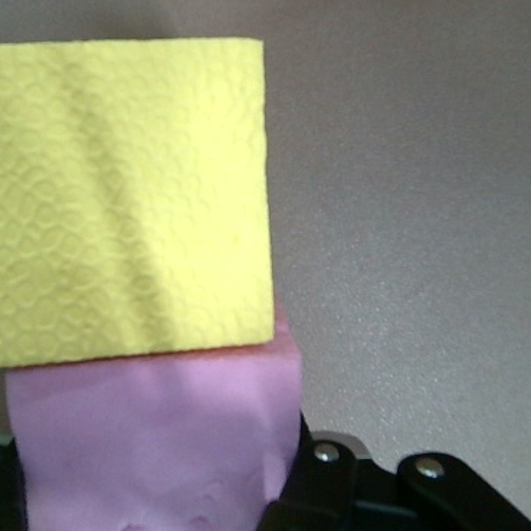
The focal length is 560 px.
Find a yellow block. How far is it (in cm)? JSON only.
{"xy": [108, 159], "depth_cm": 10.3}
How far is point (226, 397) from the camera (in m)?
0.111
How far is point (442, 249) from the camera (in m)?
0.177
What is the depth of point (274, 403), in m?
0.112
